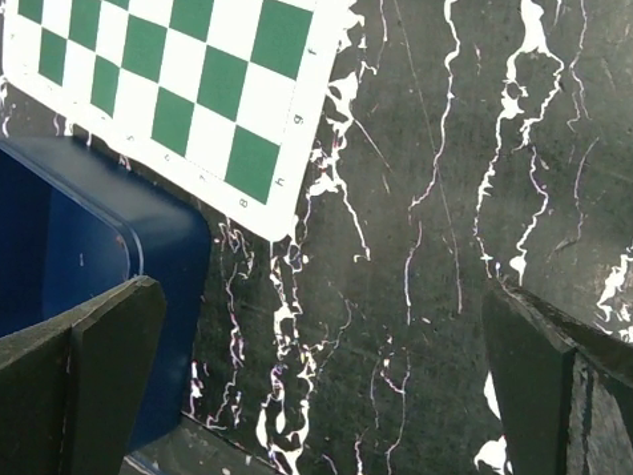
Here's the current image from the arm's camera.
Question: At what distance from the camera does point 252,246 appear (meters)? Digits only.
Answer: 0.36

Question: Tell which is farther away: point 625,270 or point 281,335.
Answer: point 281,335

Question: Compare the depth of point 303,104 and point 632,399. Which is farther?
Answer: point 303,104

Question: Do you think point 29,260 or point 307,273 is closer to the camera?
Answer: point 307,273

